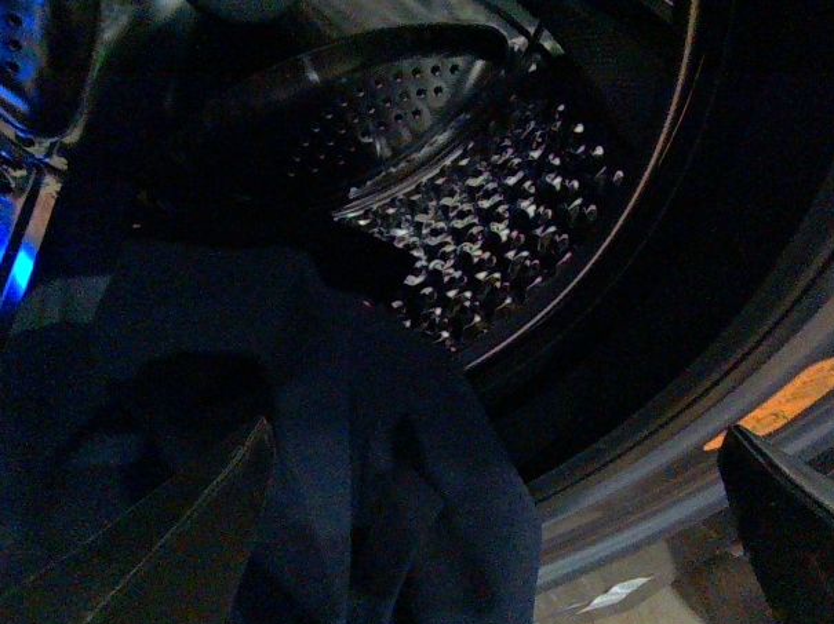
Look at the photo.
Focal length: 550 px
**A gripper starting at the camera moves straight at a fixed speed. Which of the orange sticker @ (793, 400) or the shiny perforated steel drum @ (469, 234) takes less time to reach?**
the orange sticker

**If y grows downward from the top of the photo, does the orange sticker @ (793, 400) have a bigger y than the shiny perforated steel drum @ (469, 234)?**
yes

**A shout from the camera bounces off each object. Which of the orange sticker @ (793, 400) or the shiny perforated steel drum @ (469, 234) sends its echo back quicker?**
the orange sticker

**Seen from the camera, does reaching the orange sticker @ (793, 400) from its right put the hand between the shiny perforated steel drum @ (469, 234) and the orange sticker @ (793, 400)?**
no

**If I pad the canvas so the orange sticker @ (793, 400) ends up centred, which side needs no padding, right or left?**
left

